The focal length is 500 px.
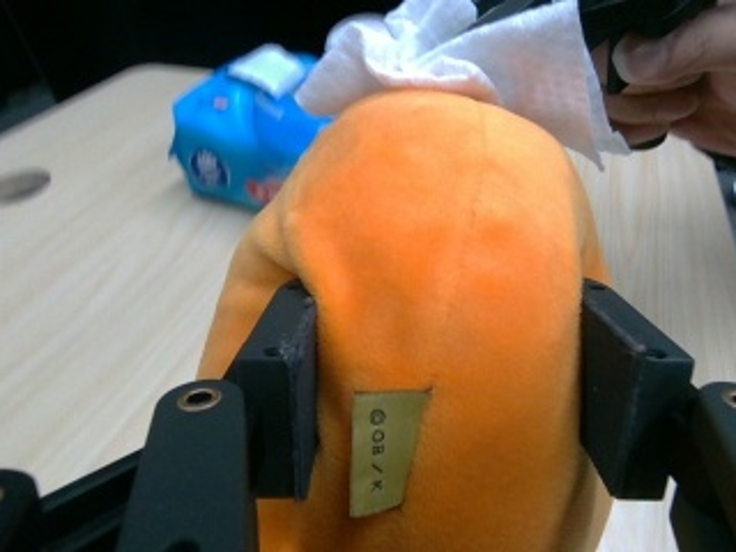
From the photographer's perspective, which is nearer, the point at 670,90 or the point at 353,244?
the point at 353,244

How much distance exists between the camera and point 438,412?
7.6 centimetres

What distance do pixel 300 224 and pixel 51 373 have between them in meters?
0.234

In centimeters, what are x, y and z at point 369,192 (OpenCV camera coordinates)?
(0.0, -1.5, 8.8)

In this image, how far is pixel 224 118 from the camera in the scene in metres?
0.328

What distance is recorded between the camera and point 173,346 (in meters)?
0.272

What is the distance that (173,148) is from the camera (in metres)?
0.352

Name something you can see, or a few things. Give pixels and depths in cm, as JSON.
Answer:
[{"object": "toy", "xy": [442, 228], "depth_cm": 8.1}]

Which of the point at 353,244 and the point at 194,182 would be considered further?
the point at 194,182

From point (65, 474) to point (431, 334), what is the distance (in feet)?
0.706

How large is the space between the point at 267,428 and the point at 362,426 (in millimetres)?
15

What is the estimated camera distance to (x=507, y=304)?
77 mm

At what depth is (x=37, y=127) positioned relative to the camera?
47.9cm

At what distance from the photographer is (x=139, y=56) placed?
1.036 meters

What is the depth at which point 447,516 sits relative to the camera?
0.078 metres

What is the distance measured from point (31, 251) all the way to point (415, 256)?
346 millimetres

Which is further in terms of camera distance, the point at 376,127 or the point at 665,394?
the point at 376,127

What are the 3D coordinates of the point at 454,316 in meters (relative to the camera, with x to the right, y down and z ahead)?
(0.013, 0.006, 0.076)
